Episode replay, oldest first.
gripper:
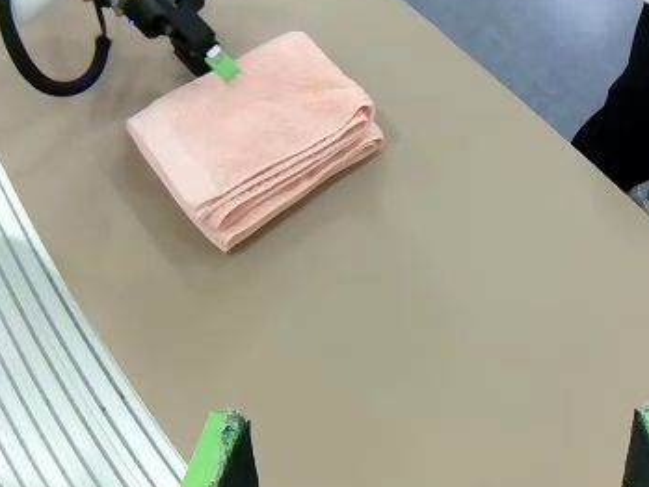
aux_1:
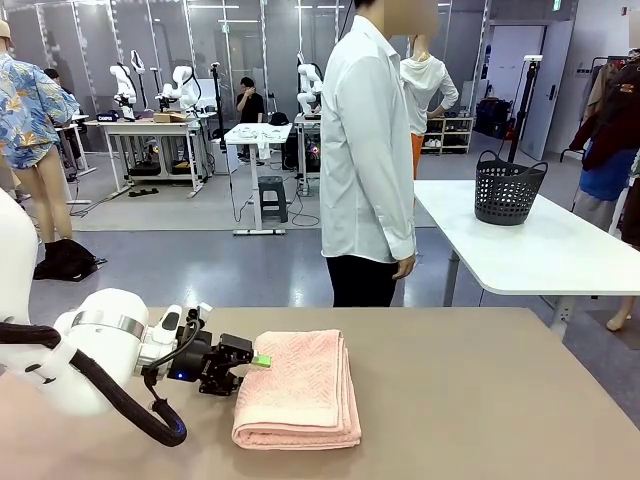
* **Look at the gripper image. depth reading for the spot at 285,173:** 74.4 centimetres
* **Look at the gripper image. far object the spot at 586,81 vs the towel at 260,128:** The spot at 586,81
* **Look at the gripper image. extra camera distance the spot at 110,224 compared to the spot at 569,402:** 11.8 centimetres
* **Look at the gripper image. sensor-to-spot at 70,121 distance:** 84.8 centimetres
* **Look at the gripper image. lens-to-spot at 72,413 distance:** 80.7 centimetres
